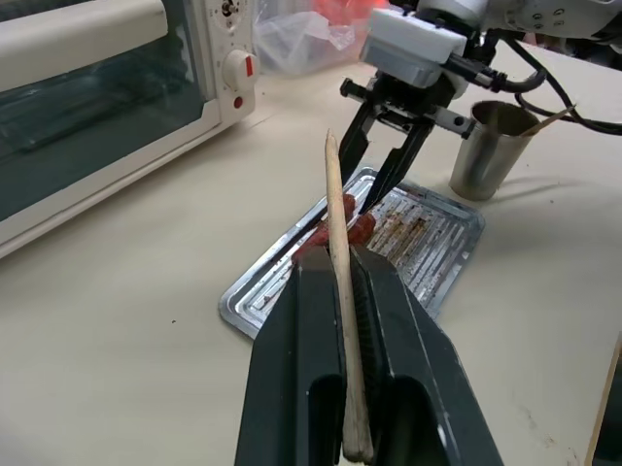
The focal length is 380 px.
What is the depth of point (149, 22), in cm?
25.2
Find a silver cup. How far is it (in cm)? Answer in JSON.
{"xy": [493, 148], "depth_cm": 34.1}
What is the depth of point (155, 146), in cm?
35.5
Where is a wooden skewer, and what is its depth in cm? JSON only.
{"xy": [357, 437], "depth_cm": 6.5}
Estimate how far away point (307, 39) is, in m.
0.522
